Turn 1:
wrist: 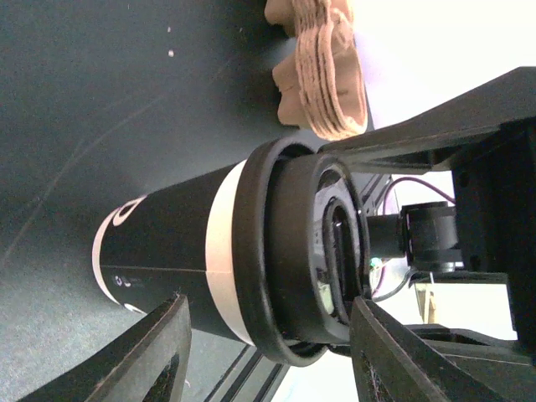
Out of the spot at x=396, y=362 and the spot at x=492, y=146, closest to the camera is the spot at x=396, y=362.
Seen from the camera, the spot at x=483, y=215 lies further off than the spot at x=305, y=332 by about 4.3 centimeters.
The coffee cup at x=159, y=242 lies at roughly 12.4 centimeters from the camera.
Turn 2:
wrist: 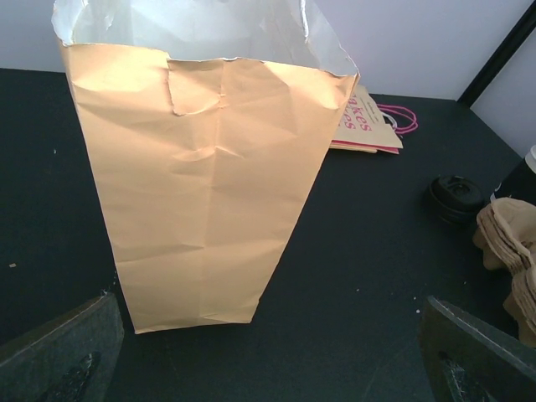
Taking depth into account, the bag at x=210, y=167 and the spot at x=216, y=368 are 22.4 centimeters apart.
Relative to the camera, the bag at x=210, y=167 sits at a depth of 16.0 centimeters.
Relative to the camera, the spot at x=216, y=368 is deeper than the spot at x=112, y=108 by 17.7 centimeters.
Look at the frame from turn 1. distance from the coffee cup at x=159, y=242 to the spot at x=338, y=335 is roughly 7.2 centimeters
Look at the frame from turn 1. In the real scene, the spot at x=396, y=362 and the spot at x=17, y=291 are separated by 15.3 centimeters, point to point.
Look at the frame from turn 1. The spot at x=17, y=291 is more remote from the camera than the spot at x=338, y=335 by 3.2 centimeters.
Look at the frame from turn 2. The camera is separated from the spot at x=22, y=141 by 41.8 centimeters.
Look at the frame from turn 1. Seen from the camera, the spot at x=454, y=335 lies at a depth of 13.7 centimeters.
